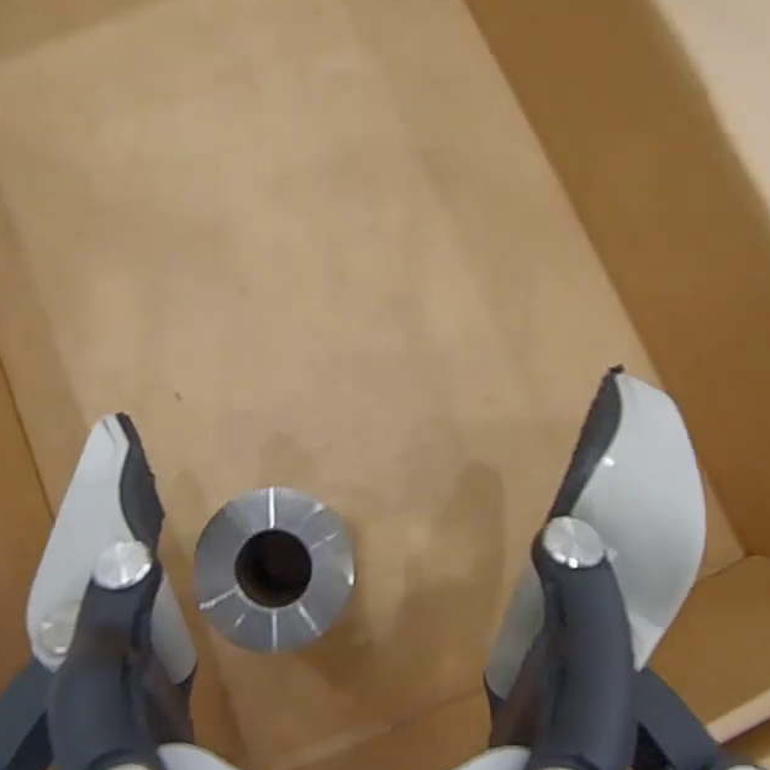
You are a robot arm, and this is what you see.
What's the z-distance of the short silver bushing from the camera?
Looks like 5.6 inches.
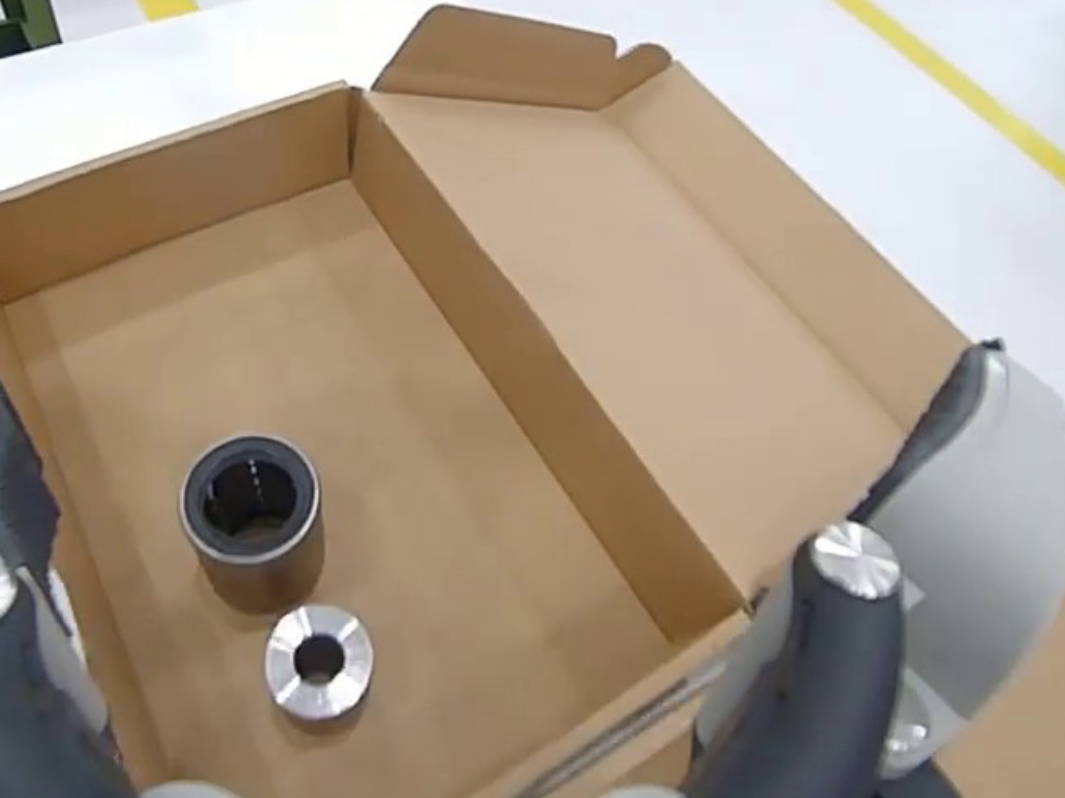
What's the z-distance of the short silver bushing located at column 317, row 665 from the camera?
Looks like 11.4 inches.
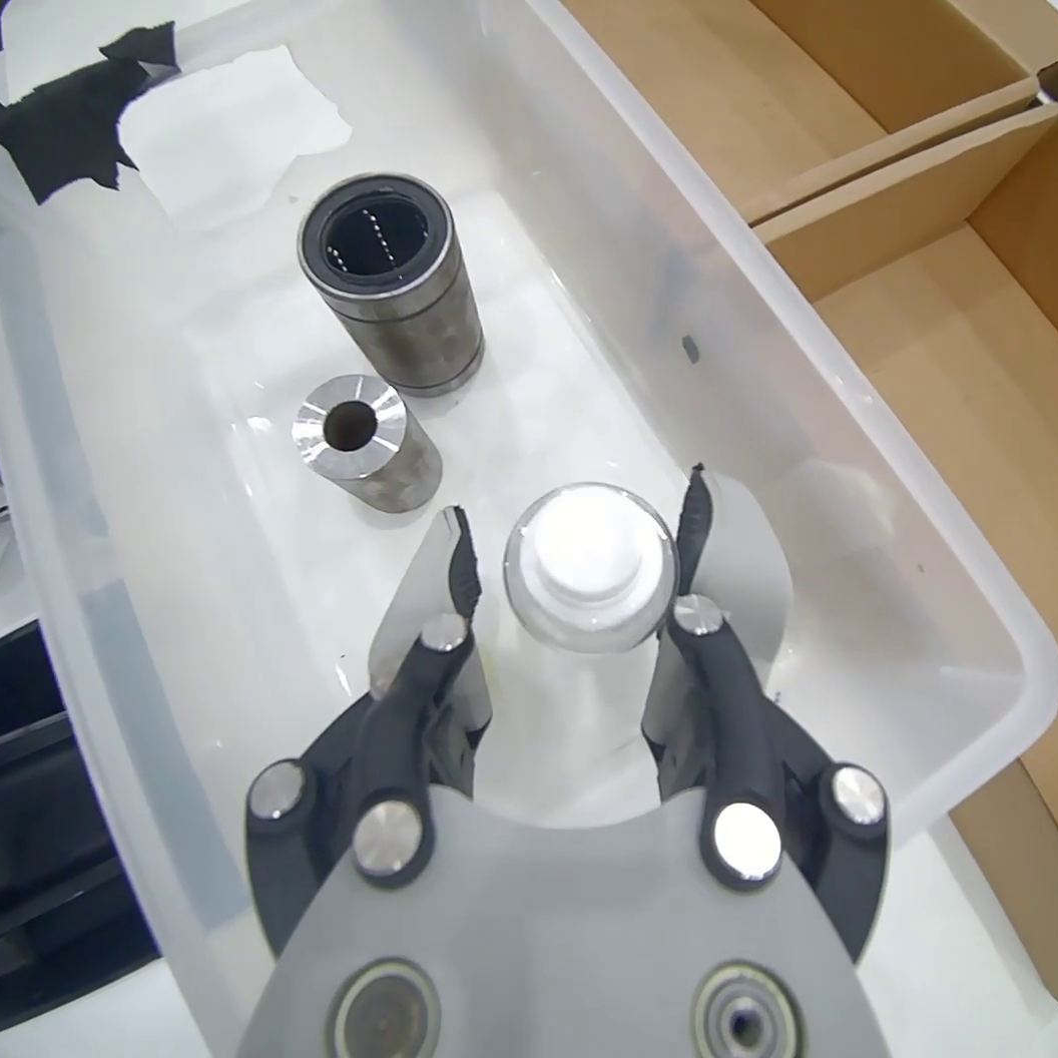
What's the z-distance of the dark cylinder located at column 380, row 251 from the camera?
Looks like 7.0 inches.
